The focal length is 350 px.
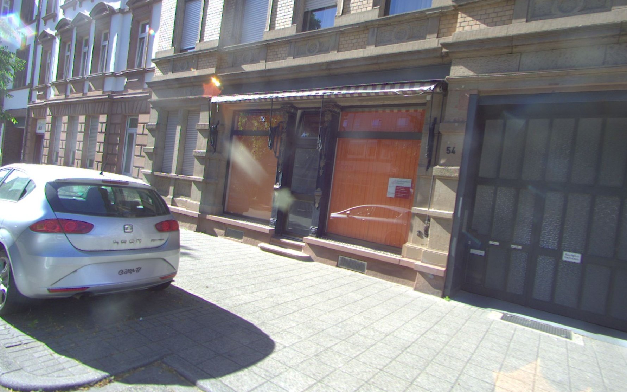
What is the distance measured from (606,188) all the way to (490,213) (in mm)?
1780

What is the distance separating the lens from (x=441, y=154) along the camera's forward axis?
20.7ft

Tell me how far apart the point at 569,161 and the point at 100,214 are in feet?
22.9

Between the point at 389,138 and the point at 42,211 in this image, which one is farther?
the point at 389,138

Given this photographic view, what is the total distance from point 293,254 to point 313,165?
7.13 ft

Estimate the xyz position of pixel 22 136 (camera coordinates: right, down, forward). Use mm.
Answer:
(-18419, -3609, 22605)

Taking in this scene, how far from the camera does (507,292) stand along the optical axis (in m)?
6.24

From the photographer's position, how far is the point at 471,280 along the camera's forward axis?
21.7ft

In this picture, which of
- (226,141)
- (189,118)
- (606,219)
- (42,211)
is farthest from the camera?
(189,118)

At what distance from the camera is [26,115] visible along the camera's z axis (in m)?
19.7

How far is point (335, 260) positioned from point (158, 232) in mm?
4231

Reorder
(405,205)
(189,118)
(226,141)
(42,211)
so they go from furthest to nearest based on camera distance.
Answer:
(189,118)
(226,141)
(405,205)
(42,211)

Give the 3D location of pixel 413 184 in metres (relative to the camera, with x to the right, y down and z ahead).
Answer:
(2.08, -0.23, 7.18)

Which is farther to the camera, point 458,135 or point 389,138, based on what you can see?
point 389,138

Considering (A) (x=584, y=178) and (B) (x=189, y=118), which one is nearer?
(A) (x=584, y=178)

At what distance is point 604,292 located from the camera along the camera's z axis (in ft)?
18.0

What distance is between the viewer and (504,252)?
6.35 meters

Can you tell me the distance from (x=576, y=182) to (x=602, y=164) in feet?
1.46

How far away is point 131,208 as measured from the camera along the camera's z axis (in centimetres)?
398

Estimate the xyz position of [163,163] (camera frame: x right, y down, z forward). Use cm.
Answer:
(-515, -107, 1209)

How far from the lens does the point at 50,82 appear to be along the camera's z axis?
59.6ft

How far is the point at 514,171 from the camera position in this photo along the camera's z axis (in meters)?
6.33

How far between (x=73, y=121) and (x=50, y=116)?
7.42ft
